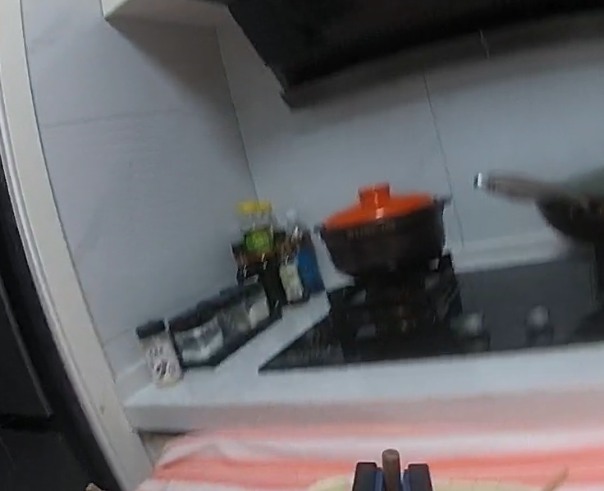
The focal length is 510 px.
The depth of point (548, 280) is 79 cm.
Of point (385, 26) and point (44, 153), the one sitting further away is point (385, 26).
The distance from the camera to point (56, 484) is 96 cm.
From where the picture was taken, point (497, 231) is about 102 cm away.
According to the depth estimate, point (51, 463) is 93 cm from the camera.
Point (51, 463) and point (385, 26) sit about 112 cm from each other.
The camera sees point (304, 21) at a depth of 94 cm.
